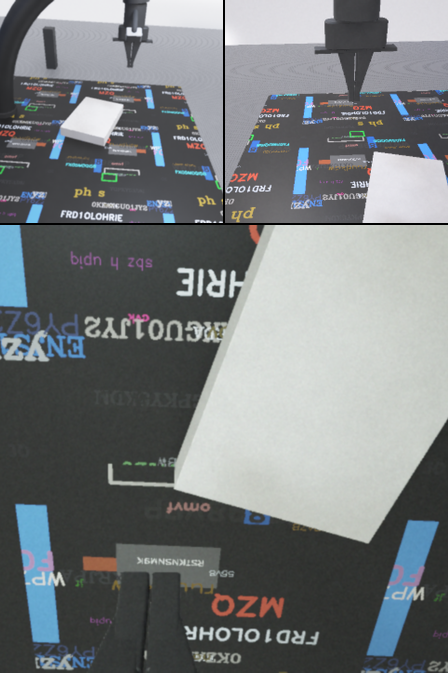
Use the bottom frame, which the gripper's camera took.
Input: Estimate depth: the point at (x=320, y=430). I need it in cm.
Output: I'd say 37.3 cm.
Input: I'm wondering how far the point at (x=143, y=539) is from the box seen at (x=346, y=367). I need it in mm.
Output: roughly 224 mm
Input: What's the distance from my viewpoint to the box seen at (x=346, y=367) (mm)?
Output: Roughly 352 mm.
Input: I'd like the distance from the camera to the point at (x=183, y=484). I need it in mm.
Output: About 387 mm.
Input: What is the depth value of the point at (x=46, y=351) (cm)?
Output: About 36.8 cm from the camera.
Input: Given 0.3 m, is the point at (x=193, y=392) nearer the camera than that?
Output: no
